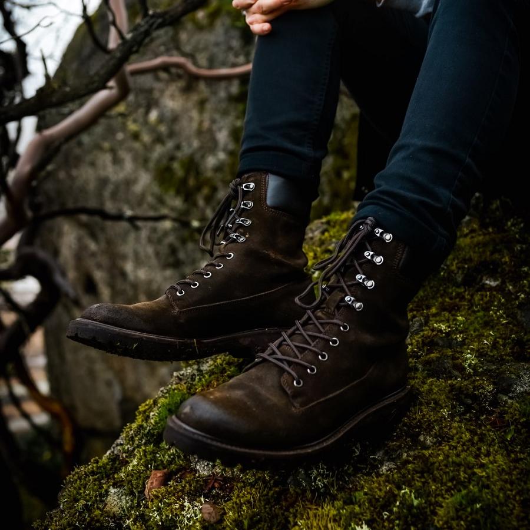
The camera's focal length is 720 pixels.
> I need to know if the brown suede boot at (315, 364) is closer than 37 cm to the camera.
No
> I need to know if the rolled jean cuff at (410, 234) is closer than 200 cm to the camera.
Yes
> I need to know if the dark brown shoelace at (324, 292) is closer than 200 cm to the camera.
Yes
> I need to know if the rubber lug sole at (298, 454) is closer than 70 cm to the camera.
No
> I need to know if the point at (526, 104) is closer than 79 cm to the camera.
No
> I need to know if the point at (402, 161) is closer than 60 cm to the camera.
No
